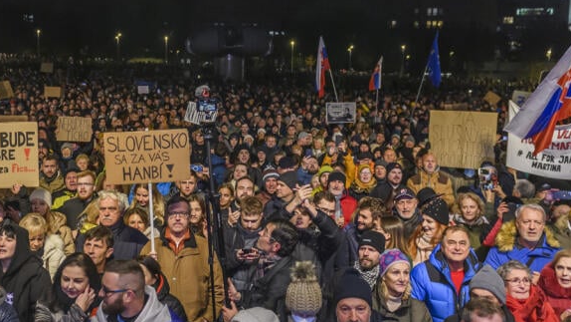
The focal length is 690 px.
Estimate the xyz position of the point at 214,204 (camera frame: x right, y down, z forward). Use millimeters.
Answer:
(-482, 296, 4674)

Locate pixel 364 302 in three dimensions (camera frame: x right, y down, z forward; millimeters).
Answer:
(371, 667, 3310)

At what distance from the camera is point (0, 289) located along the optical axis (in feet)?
12.4

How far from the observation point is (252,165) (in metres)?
9.71

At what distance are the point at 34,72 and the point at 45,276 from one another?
38.5 metres

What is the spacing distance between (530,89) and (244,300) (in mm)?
38252

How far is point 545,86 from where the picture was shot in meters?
6.83

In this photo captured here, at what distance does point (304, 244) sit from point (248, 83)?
31502 mm

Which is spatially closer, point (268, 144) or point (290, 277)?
point (290, 277)

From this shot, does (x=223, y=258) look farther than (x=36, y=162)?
No

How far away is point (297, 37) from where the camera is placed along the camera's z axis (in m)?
60.6

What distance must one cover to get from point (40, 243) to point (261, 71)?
46.7 metres

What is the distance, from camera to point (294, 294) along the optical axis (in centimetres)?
386

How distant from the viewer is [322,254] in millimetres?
4912

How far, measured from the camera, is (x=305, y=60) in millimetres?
61222

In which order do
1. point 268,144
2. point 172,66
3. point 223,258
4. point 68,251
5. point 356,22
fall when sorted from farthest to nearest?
point 356,22 → point 172,66 → point 268,144 → point 68,251 → point 223,258

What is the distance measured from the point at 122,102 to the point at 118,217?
15.4 metres

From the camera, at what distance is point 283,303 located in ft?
13.8

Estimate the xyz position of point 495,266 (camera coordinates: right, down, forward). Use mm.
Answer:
(1506, 758, 5092)

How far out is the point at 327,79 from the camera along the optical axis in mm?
39112

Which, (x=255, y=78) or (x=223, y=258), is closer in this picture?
(x=223, y=258)

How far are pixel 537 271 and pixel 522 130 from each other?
2.24m

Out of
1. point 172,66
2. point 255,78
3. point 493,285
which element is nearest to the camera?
point 493,285
